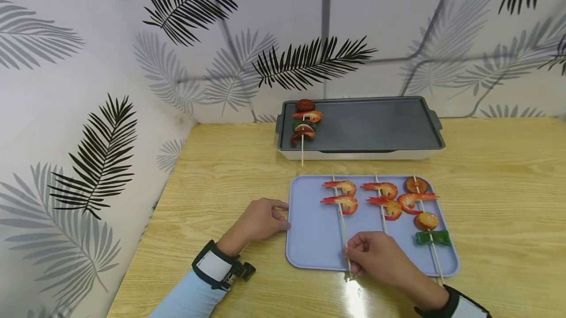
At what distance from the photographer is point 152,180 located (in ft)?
1.81

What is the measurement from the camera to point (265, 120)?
0.69 meters

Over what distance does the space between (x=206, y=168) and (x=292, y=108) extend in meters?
0.29

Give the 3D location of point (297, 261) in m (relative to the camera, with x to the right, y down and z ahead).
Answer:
(0.030, 0.214, 0.432)

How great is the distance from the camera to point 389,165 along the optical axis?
0.55 metres

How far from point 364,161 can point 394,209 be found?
14.4cm

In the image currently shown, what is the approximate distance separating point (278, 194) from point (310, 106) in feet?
0.85

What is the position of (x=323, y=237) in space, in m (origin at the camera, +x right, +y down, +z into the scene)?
(0.081, 0.171, 0.452)

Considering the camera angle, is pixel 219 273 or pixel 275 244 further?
pixel 275 244

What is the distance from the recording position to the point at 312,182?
531mm

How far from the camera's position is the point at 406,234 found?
448 millimetres

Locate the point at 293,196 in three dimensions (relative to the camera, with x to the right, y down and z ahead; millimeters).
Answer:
(26, 93, 511)

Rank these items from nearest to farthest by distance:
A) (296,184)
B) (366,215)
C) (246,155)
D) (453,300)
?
(453,300) → (366,215) → (296,184) → (246,155)

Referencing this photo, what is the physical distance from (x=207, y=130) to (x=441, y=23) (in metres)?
0.62

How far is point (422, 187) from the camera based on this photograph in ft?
1.59

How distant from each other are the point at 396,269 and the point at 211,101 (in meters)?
0.57

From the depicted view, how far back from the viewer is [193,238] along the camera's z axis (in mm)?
496

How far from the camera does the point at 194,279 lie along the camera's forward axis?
0.36m

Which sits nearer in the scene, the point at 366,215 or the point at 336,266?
the point at 336,266

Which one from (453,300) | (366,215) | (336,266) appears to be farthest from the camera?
(366,215)

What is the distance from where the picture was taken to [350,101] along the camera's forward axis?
63.1 cm

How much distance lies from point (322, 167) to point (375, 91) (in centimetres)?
25.3

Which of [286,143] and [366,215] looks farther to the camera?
[286,143]
